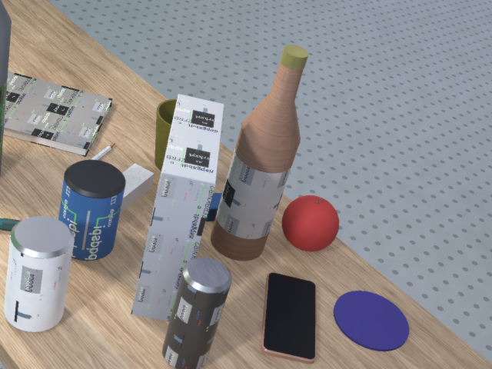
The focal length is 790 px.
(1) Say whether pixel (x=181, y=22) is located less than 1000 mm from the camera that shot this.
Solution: No.
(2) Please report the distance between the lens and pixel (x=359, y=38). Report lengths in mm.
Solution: 3783 mm.
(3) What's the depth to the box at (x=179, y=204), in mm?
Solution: 838 mm.
